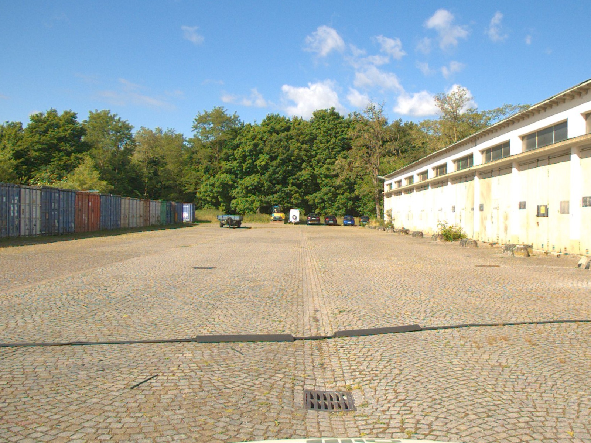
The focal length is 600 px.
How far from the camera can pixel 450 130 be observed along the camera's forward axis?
74.1 meters

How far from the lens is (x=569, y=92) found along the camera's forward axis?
2066 cm

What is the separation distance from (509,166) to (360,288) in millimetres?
18225

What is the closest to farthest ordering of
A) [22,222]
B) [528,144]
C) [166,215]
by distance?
[528,144], [22,222], [166,215]

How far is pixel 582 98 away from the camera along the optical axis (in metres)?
20.4

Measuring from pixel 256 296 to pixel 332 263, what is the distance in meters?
8.03

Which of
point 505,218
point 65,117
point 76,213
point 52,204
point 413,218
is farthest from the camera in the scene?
point 65,117

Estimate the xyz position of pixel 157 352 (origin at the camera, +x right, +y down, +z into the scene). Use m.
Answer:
(-1.51, 1.37, 6.66)

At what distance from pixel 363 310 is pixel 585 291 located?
15.3ft

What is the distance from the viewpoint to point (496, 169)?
98.8 feet

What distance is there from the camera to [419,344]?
7.07 m

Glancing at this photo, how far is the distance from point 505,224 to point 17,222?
78.5 feet

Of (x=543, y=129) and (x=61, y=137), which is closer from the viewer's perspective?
(x=543, y=129)

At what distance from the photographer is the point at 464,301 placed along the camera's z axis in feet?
34.0

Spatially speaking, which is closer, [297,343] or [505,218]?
[297,343]

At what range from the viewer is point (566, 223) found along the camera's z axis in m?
21.9

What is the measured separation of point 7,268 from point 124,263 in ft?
10.9

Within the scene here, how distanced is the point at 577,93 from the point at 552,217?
4.96 metres

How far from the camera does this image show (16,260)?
59.9ft

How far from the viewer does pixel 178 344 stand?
6.95 m

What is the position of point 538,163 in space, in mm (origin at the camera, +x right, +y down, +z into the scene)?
(10179, -2323, 24575)

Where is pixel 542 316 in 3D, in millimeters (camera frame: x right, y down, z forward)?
(3610, 1329, 8560)
